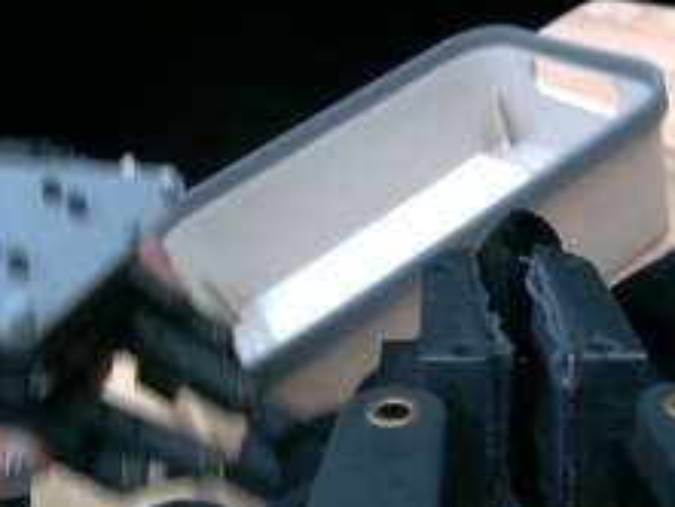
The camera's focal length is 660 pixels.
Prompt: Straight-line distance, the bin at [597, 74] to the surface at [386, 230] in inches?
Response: Measured point to point, the bin at [597, 74] and the surface at [386, 230] are 6.7 inches apart.

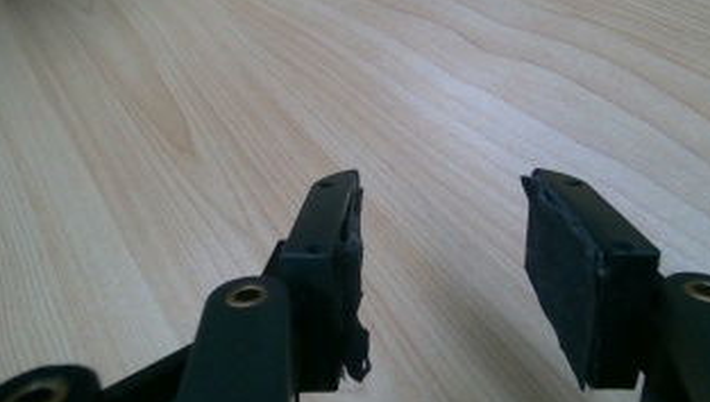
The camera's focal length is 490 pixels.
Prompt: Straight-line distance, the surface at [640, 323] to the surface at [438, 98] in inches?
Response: Measured point to point, the surface at [640, 323] and the surface at [438, 98] are 4.7 inches apart.

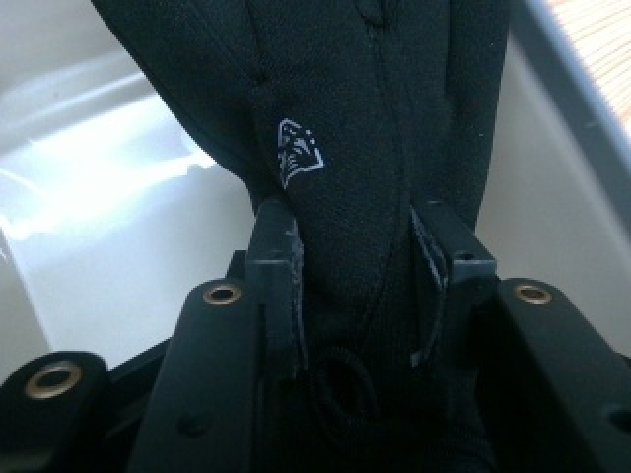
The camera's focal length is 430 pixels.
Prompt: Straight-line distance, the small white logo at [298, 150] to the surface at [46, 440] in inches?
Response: Measured point to point, the small white logo at [298, 150] and the surface at [46, 440] are 2.7 inches apart.

